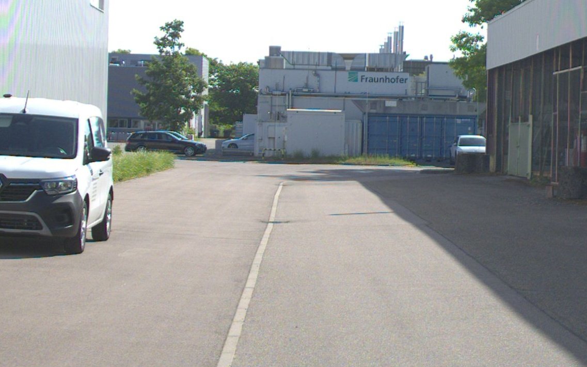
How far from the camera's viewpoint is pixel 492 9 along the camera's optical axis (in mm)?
73559

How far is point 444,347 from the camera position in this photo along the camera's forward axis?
42.0 ft

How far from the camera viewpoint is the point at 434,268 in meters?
19.6

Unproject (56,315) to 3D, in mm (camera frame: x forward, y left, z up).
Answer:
(14342, 1915, -1060)

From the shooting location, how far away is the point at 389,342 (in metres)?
13.1

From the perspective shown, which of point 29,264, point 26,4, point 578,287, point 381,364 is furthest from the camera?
point 26,4

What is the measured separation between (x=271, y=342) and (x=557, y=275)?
6291mm

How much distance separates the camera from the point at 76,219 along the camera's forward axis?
784 inches

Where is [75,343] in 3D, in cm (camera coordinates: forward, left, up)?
(1257, 154, -112)

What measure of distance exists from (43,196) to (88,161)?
880 mm

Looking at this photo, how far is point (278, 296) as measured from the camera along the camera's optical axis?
1671 cm

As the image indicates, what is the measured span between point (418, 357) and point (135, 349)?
200cm

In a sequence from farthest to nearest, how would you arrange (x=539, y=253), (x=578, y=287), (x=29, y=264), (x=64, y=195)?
1. (x=539, y=253)
2. (x=64, y=195)
3. (x=29, y=264)
4. (x=578, y=287)

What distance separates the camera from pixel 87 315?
14570 mm

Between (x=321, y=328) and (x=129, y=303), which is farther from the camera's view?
(x=129, y=303)

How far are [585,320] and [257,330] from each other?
2687mm

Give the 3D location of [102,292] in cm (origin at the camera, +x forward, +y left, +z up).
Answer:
(1629, 175, -100)

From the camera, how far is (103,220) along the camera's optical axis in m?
21.2

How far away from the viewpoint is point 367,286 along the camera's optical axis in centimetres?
1773

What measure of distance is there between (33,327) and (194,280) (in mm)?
4678

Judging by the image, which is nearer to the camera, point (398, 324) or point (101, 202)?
point (398, 324)

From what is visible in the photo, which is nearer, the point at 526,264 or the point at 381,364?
the point at 381,364

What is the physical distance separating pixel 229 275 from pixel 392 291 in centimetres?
236
